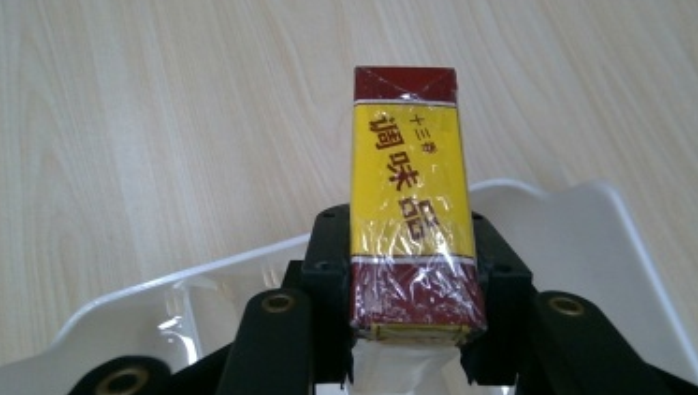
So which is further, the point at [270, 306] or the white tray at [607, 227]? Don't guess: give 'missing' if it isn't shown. white tray at [607, 227]
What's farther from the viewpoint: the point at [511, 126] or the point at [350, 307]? point at [511, 126]
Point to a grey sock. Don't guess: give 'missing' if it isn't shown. missing
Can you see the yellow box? yep
